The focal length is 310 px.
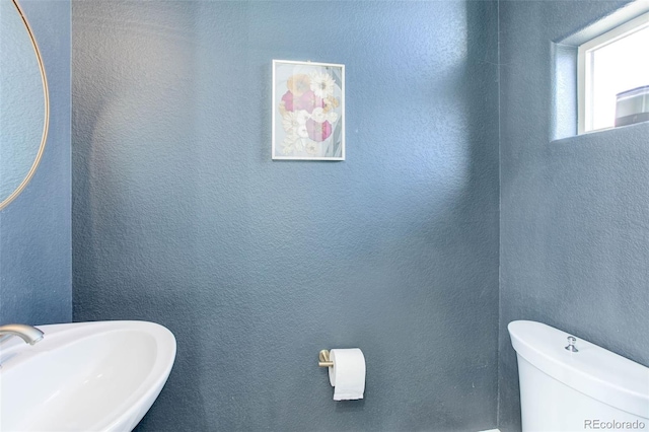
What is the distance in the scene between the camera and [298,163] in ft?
4.25

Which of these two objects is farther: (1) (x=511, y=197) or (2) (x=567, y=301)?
(1) (x=511, y=197)

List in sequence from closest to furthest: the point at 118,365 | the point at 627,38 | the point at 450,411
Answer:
the point at 118,365 → the point at 627,38 → the point at 450,411

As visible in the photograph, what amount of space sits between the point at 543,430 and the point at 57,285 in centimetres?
167

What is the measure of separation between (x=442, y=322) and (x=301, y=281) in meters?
0.67

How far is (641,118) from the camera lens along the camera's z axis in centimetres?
98

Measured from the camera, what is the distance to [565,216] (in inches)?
45.6

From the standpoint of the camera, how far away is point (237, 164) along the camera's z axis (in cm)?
126

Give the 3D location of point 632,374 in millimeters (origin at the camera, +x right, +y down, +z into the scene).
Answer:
(829, 427, 840)

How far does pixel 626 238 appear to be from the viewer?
97 centimetres

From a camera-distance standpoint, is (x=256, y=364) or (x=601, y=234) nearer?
(x=601, y=234)

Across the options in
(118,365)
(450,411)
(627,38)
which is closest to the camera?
(118,365)

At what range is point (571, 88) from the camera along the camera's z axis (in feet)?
3.99

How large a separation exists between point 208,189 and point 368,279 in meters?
0.76

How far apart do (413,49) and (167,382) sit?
5.64 feet

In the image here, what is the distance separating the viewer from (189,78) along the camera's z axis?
48.3 inches

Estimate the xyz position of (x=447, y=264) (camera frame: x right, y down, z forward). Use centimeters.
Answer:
(56, 22, 141)

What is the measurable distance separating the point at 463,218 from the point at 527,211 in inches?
9.8

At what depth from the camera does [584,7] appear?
110 centimetres

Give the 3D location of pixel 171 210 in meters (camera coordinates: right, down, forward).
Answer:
(-0.60, -0.02, 1.22)

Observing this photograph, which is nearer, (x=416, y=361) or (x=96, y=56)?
(x=96, y=56)

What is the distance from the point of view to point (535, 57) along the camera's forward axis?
1272 mm

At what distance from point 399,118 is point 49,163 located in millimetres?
1327
